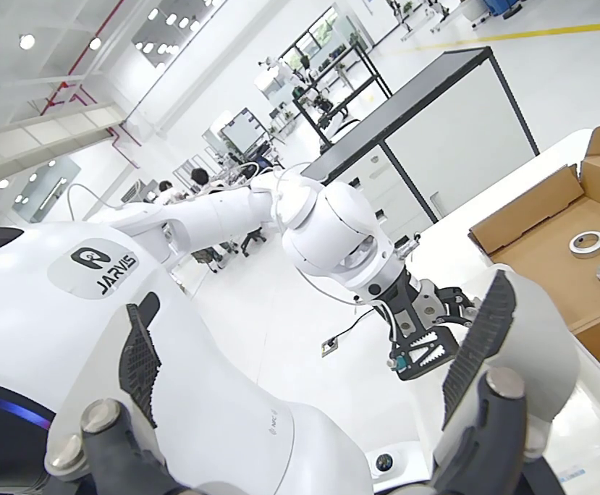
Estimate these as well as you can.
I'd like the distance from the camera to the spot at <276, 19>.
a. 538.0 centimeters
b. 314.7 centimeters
a
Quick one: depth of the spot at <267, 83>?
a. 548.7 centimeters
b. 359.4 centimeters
a
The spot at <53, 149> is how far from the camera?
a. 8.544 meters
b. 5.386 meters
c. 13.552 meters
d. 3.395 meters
b
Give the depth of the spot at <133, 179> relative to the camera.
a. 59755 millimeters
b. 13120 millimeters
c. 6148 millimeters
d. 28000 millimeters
c
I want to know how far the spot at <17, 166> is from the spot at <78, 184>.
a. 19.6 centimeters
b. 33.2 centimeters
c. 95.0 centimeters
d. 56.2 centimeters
c
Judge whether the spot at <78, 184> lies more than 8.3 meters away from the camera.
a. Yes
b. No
b
